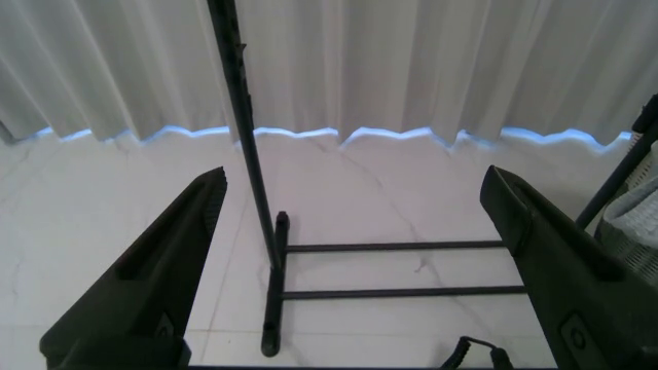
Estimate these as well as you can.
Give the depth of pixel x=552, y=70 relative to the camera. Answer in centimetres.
~114.6 cm.
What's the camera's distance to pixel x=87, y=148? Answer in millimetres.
~1303 mm.
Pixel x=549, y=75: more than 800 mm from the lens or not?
Yes.
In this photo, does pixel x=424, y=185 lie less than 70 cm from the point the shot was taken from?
No.
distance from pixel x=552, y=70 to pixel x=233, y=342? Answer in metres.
~1.317 m.
